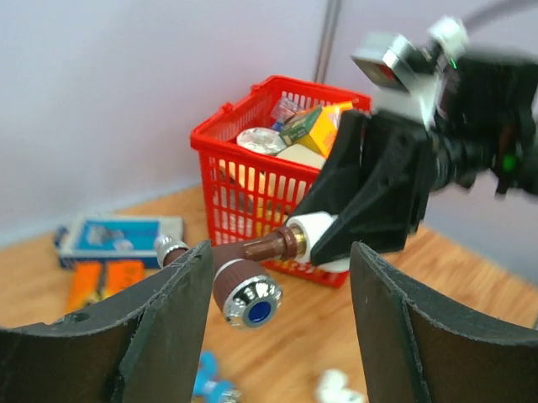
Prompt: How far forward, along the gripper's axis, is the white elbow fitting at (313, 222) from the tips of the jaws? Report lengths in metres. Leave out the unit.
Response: 0.09

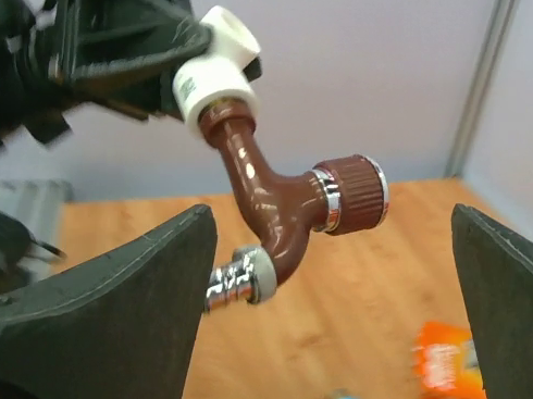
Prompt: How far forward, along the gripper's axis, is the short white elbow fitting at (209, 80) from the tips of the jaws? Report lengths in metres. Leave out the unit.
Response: 0.10

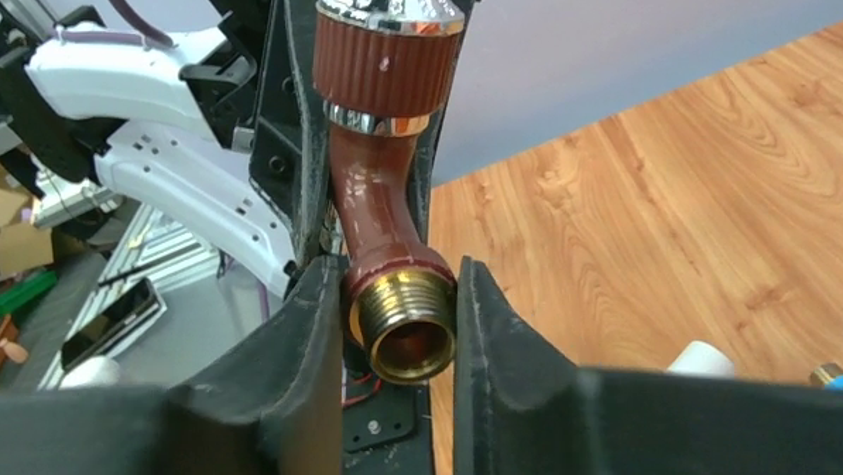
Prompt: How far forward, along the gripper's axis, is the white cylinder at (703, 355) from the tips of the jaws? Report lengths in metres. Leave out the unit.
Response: 0.09

